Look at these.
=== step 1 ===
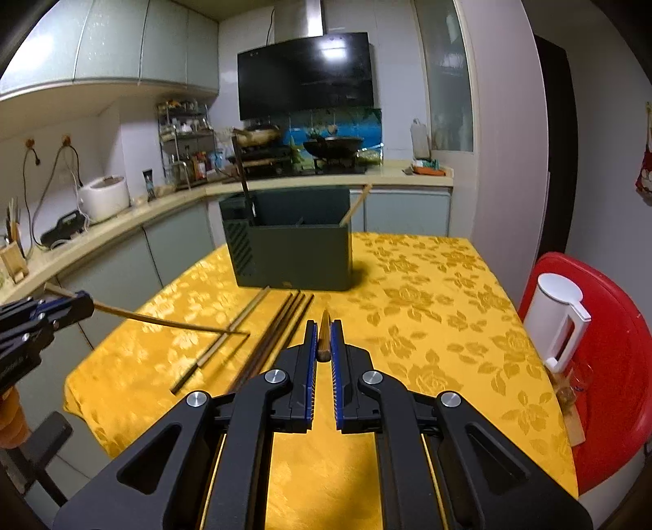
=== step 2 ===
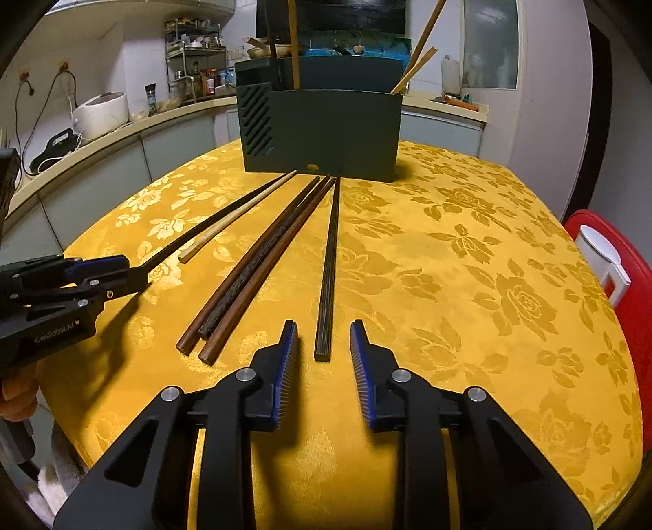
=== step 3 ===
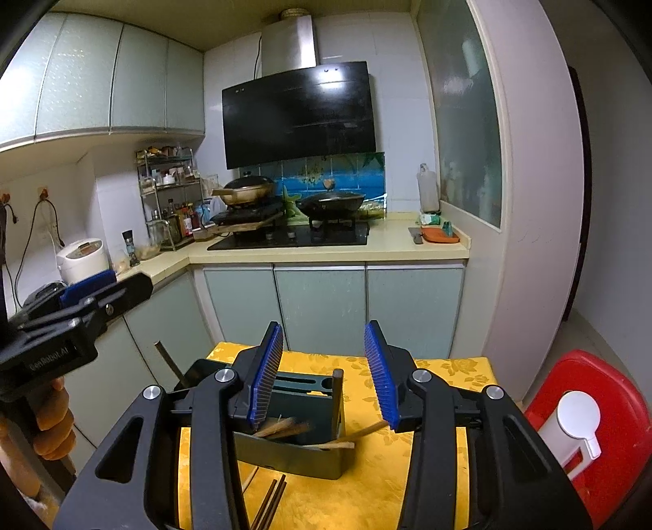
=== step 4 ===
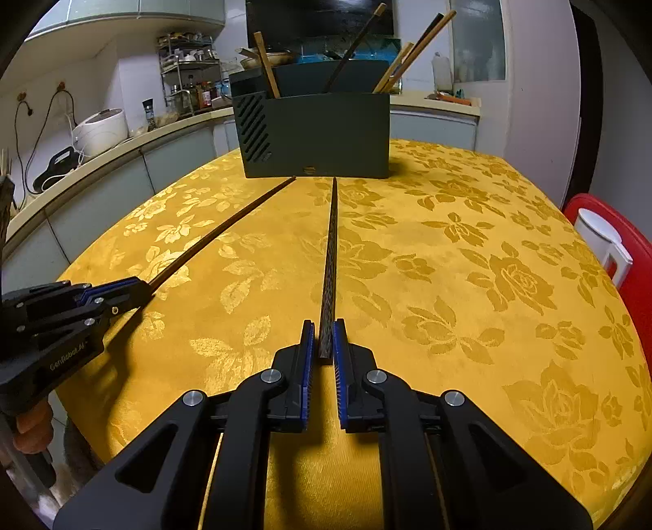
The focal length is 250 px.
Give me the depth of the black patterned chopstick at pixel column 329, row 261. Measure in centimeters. ~17.6 cm
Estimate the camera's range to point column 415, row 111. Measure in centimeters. ~78.8 cm
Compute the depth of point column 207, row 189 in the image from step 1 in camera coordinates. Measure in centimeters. ~115.0 cm
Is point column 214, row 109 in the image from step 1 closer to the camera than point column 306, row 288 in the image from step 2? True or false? false
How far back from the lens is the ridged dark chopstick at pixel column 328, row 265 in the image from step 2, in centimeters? ~17.2 cm
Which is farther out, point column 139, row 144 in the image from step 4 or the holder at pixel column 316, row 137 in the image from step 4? point column 139, row 144 in the image from step 4
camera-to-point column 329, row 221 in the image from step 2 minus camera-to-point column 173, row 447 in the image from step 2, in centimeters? ~17.4 cm
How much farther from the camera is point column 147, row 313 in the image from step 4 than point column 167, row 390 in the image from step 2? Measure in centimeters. 8.3 cm
